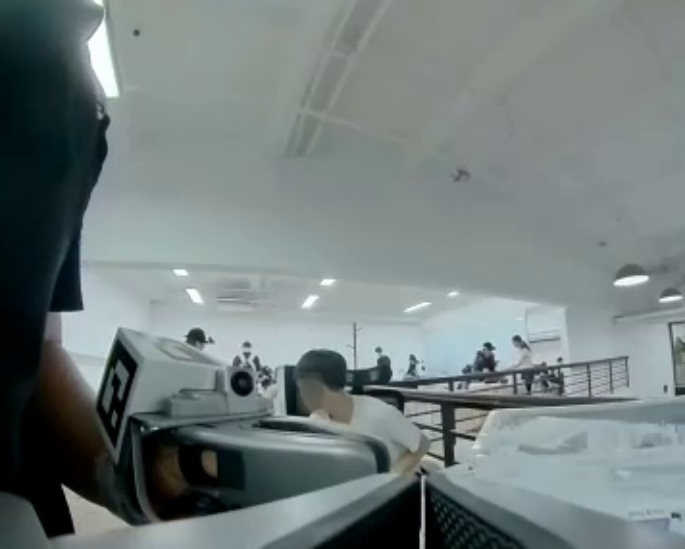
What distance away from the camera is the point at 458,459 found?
133.6 centimetres

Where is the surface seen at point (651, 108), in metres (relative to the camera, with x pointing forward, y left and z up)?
(1.795, -2.963, 1.986)

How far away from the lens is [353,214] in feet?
11.315

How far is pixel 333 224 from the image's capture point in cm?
340.4

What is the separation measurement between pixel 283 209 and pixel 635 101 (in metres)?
3.898

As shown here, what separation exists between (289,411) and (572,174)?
423.3 centimetres

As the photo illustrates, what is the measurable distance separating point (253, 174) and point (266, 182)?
17.3 cm

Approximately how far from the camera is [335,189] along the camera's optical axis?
3.420 metres

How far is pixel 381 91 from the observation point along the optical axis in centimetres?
253.3

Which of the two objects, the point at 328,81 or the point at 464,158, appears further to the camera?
the point at 464,158

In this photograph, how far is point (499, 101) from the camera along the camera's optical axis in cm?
241.4

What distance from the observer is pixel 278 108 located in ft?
8.608

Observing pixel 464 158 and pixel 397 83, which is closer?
pixel 397 83

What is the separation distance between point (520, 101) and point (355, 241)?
2.303 meters

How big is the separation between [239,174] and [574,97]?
3512 mm

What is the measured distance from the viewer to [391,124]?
2.880 meters

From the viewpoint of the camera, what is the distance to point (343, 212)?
3435 mm

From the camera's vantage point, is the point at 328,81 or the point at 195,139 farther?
the point at 195,139

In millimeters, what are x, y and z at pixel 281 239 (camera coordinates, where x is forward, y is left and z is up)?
(3294, 662, 381)

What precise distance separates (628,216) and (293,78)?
5007mm

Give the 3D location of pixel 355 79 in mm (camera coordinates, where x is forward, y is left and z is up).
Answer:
(2446, -29, 1722)
